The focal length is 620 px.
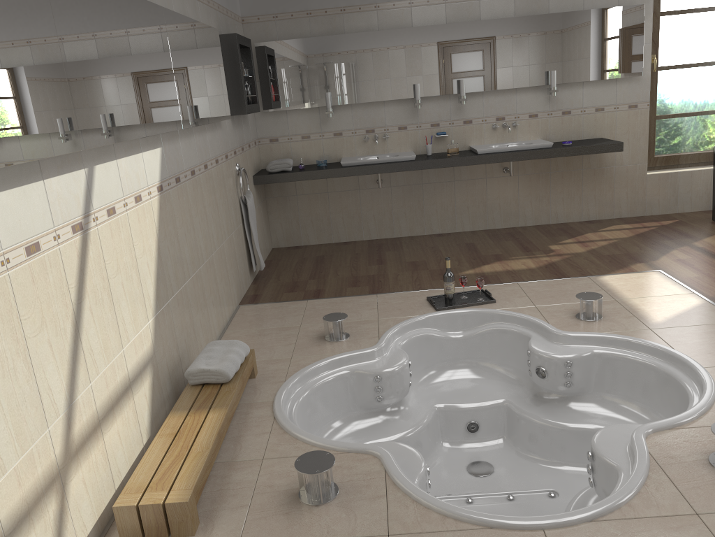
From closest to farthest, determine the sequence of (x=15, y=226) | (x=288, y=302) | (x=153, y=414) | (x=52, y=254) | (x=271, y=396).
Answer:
(x=15, y=226)
(x=52, y=254)
(x=153, y=414)
(x=271, y=396)
(x=288, y=302)

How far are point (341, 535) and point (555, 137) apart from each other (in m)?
4.68

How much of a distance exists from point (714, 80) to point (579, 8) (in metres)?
1.52

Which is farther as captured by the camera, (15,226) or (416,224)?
(416,224)

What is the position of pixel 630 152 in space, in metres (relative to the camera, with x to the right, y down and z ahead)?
(2.56, -1.08, 5.81)

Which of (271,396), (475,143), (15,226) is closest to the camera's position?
(15,226)

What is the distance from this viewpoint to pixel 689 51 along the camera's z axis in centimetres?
573

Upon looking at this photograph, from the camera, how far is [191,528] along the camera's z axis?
2112 mm

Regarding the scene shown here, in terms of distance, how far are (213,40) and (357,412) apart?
2560mm

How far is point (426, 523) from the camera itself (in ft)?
6.81

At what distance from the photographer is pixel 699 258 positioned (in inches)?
179

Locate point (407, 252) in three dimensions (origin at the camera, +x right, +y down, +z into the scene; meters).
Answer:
(0.44, -0.15, 5.50)

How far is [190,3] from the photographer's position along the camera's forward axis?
3913 millimetres

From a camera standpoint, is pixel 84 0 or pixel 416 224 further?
pixel 416 224

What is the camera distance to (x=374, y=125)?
18.9 ft

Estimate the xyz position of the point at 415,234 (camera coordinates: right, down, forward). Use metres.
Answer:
(0.56, -0.33, 6.05)

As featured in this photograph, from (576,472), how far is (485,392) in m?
0.67

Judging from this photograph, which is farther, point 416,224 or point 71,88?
point 416,224

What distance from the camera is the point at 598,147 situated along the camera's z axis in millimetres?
5310

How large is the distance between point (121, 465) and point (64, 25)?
1.60 m

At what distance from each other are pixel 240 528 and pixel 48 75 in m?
1.61

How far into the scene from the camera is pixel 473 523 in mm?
2050

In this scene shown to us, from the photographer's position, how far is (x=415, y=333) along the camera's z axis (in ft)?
12.5
